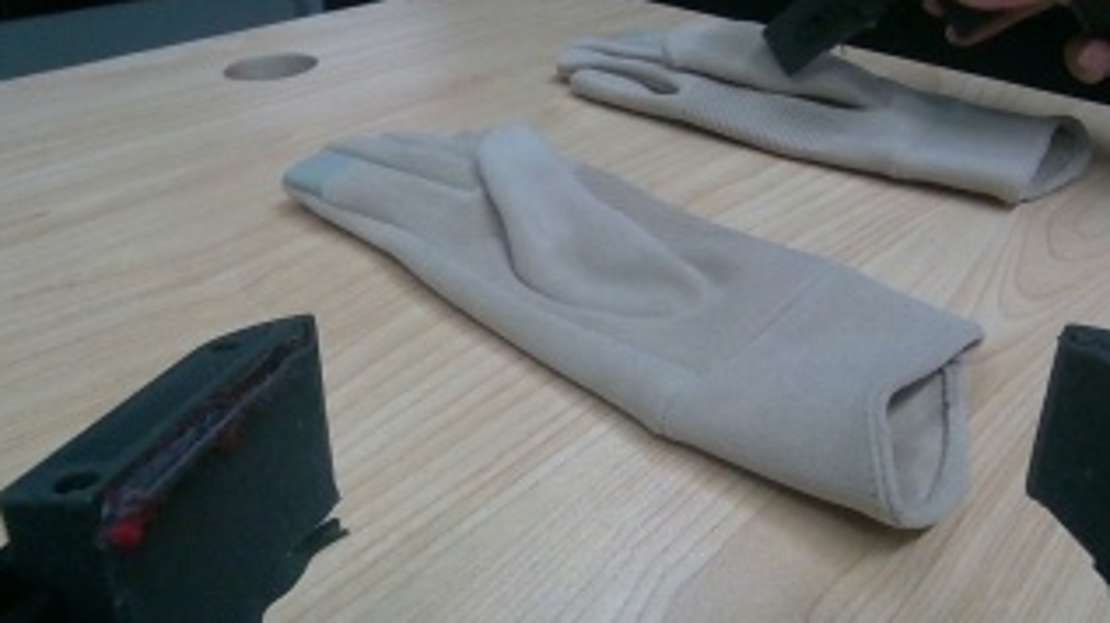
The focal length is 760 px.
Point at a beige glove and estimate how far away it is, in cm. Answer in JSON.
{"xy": [695, 75], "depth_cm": 37.3}
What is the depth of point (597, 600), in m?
0.15
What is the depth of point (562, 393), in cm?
19.9
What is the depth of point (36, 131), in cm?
34.7
